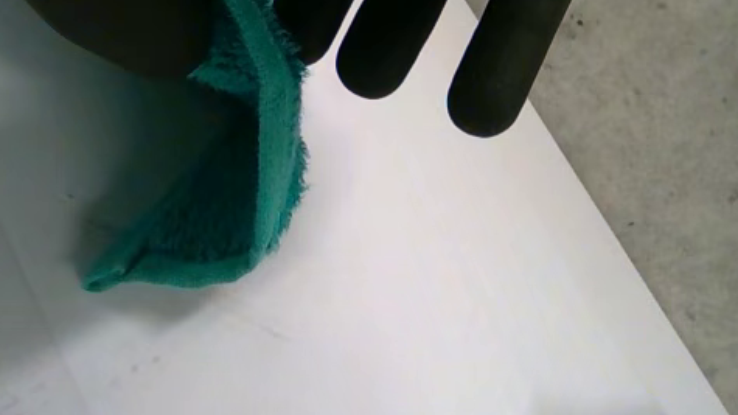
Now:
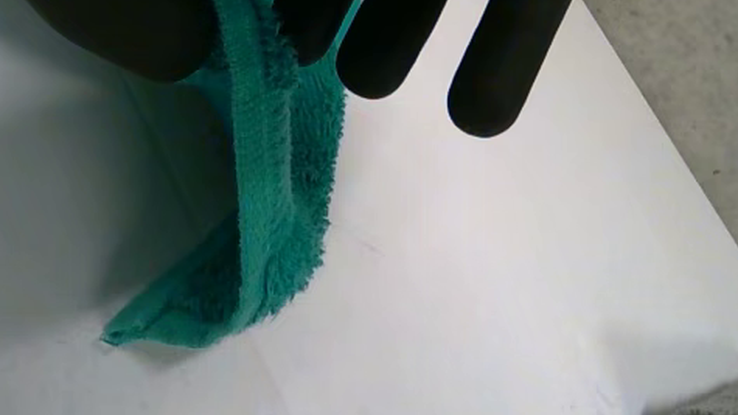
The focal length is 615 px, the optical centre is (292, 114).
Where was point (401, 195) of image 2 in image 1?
[312, 268]
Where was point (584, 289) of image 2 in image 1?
[514, 362]
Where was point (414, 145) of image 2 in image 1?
[327, 209]
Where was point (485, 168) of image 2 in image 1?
[406, 232]
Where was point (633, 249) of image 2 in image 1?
[559, 311]
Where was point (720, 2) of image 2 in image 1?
[627, 56]
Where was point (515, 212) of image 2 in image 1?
[438, 279]
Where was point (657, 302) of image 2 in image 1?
[586, 367]
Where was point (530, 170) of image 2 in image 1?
[453, 231]
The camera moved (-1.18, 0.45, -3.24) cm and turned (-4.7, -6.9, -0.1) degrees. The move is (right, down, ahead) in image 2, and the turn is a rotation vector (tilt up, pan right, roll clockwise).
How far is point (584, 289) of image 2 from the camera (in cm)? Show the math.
Match in image 1: (514, 362)
Lens distortion: small
Without the rotation = (514, 362) rotated by (4.7, 6.9, 0.1) degrees = (593, 317)
Parallax in y = 317 - 289 = 28 px
Pixels from centre = 317 - 114 = 203 px
Depth = (focal length * move down - pixels from centre * move ahead) / parallax = (615 * 0.45 - 203 * (-3.24)) / 28 = (276.75 - (-657.72)) / 28 = 934.47 / 28 = 33.4 cm
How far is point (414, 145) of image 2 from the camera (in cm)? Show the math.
Match in image 1: (327, 209)
Lens distortion: small
Without the rotation = (327, 209) rotated by (4.7, 6.9, 0.1) degrees = (401, 159)
Parallax in y = 159 - 145 = 14 px
Pixels from centre = 159 - 114 = 45 px
Depth = (focal length * move down - pixels from centre * move ahead) / parallax = (615 * 0.45 - 45 * (-3.24)) / 14 = (276.75 - (-145.8)) / 14 = 422.55 / 14 = 30.2 cm
